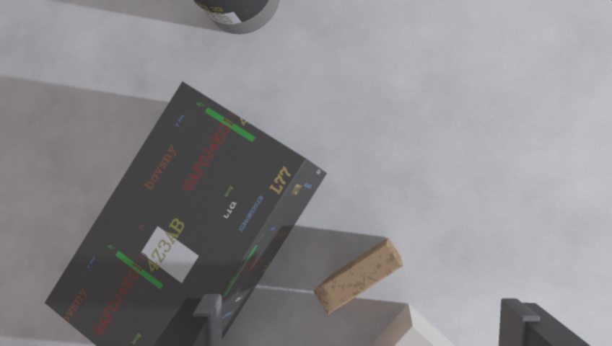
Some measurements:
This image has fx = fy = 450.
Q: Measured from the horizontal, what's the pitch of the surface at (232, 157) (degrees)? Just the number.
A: 0
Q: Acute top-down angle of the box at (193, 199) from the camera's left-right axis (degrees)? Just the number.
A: 57
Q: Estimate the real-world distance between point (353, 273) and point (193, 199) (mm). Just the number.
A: 79
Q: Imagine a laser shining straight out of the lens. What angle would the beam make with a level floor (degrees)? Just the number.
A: 78
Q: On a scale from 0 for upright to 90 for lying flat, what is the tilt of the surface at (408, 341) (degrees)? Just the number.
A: 90
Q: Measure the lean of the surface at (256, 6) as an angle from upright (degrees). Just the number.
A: 0
